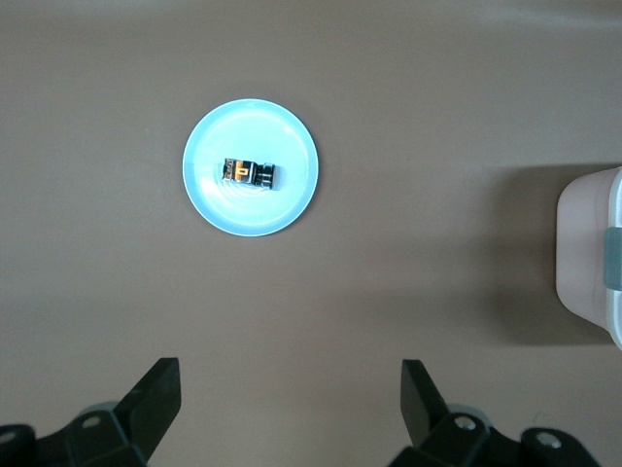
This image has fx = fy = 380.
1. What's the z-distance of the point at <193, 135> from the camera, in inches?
20 inches
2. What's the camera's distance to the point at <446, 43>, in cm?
52 centimetres
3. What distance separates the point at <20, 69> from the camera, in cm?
52 centimetres
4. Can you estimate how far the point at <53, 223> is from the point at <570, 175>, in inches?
29 inches
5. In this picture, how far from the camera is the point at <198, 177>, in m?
0.52 metres
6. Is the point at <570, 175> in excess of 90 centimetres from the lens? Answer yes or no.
No
